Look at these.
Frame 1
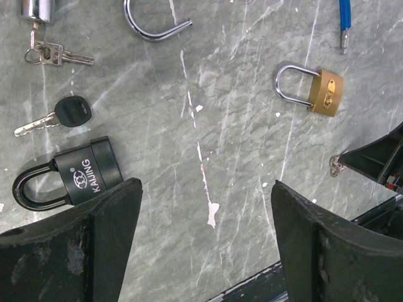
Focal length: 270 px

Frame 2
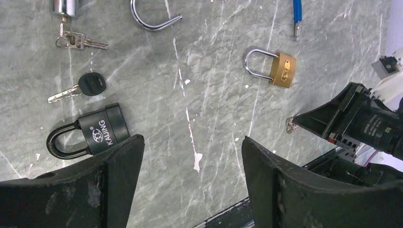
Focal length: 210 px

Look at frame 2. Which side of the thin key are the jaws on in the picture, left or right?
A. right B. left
A.
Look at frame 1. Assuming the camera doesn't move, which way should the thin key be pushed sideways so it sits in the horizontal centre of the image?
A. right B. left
A.
